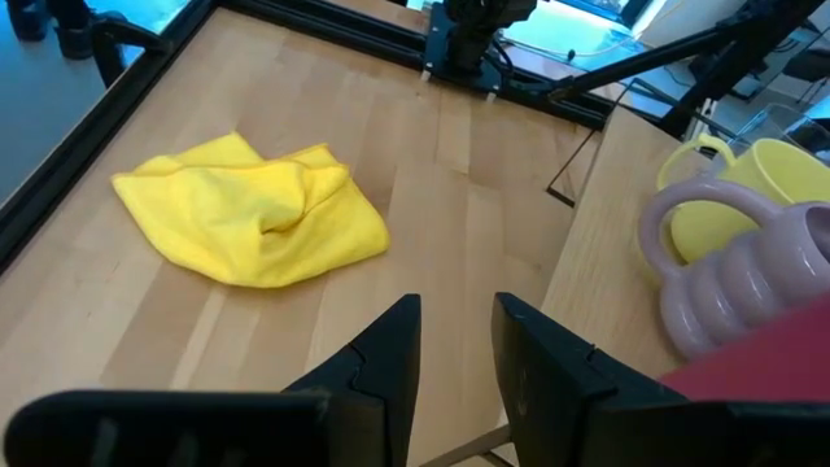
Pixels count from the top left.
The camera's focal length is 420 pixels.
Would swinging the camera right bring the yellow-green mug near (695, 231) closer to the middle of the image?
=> Yes
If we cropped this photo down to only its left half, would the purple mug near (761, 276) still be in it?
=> No
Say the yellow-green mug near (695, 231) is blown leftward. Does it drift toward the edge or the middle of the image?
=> The middle
